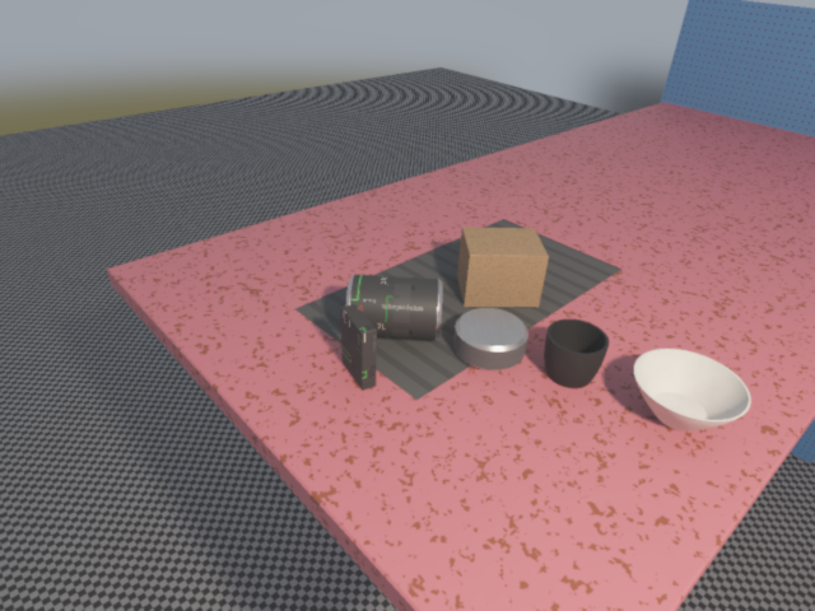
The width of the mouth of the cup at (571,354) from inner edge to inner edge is 6 centimetres.
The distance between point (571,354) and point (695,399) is 15 centimetres.
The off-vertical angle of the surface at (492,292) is 0 deg.
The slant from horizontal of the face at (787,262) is 0 deg.
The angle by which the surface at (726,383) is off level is 59 deg.
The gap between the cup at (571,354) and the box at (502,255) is 10 centimetres.
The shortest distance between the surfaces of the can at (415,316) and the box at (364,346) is 2 centimetres.
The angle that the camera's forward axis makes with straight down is 56 deg.
